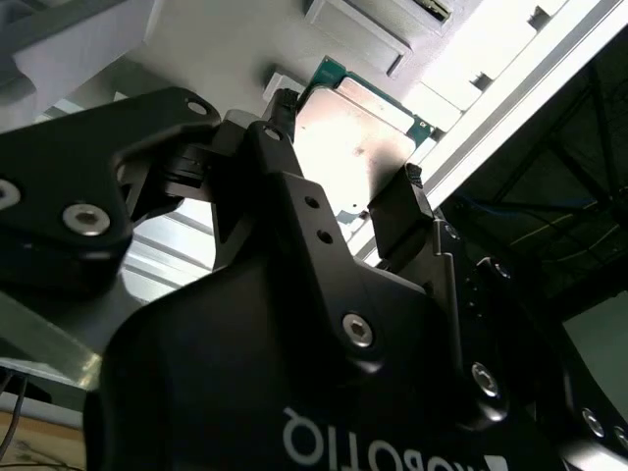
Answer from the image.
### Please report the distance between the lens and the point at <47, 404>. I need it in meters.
The range from the camera to the point at <47, 404> is 0.912 m.

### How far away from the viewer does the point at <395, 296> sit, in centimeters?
The point at <395, 296> lies at roughly 9.5 cm from the camera.

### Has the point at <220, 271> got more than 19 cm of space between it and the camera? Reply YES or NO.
NO

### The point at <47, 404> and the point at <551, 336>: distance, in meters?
The distance of the point at <47, 404> from the point at <551, 336> is about 1.128 m.

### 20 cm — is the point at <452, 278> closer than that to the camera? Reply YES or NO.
YES

